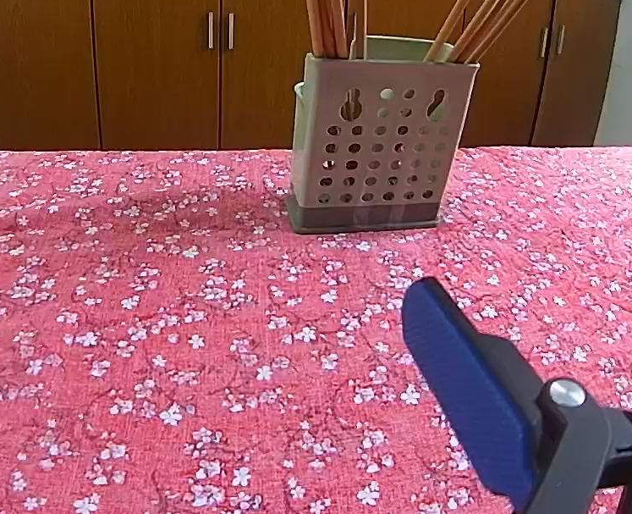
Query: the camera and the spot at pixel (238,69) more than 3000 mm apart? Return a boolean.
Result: false
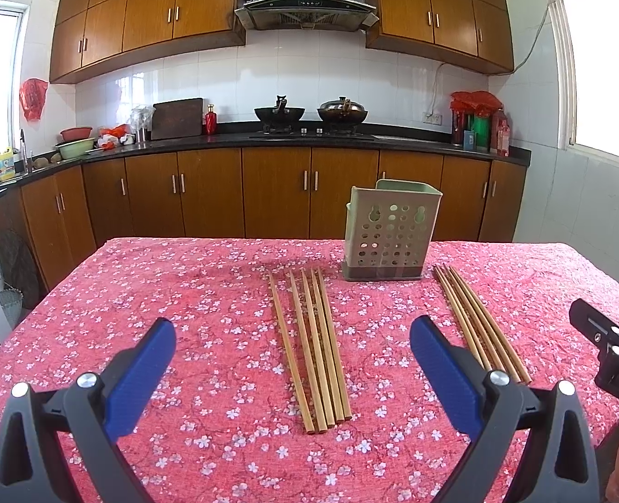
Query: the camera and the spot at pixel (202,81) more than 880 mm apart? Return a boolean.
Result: true
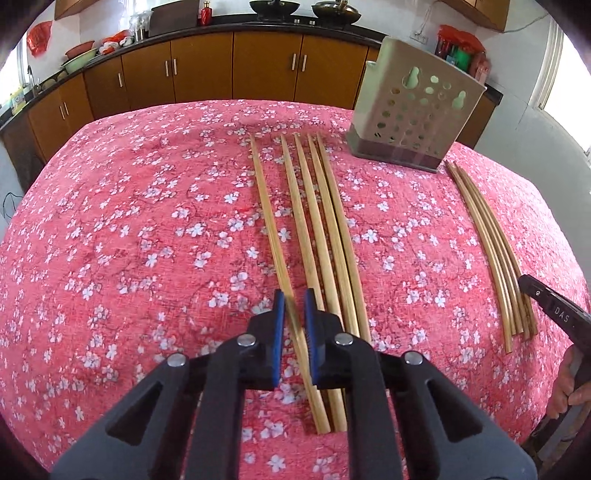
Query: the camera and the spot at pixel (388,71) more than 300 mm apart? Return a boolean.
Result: false
